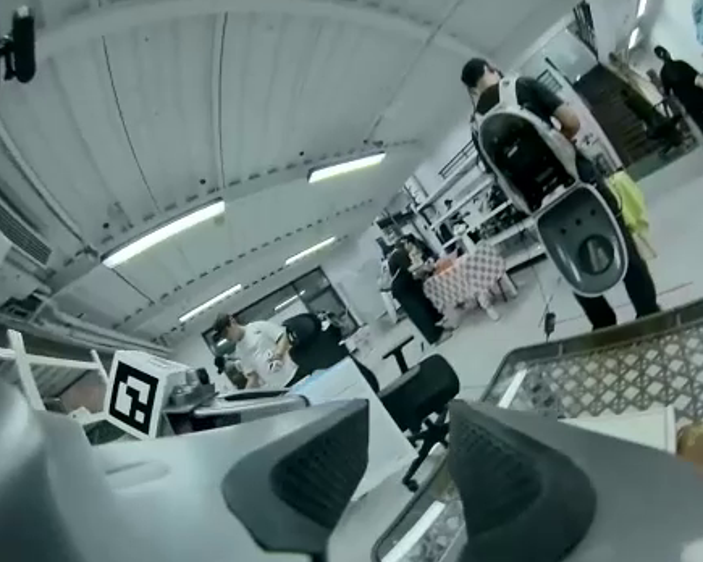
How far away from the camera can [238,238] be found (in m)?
3.737

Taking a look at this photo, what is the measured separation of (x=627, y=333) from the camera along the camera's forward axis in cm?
28.8

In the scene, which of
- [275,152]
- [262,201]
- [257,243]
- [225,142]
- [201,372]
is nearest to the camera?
[201,372]

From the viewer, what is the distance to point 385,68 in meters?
2.087

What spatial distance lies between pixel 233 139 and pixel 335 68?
1.125m

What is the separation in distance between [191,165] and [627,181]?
140.10 inches

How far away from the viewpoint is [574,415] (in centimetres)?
27.6

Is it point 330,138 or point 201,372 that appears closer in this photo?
point 201,372

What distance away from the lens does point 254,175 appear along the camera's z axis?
2707 millimetres

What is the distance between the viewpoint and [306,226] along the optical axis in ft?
15.895

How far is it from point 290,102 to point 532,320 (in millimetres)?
3024

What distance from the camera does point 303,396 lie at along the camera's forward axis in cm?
23.0

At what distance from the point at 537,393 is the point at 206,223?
3496 millimetres

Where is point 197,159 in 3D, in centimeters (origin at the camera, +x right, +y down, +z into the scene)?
(-143.9, -108.4, 201.8)

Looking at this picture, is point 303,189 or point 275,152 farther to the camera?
point 303,189

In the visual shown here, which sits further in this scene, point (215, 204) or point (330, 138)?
point (330, 138)

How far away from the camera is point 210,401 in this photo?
0.742ft

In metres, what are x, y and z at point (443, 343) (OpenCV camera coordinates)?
(1.142, 0.800, 2.875)

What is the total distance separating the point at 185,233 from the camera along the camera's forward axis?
280.4 centimetres

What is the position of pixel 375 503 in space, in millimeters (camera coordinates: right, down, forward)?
(75, 1318, 1156)

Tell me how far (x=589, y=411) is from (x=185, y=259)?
4.094 m

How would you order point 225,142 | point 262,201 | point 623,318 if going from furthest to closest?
point 262,201 > point 225,142 > point 623,318

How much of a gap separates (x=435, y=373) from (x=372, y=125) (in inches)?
124.20
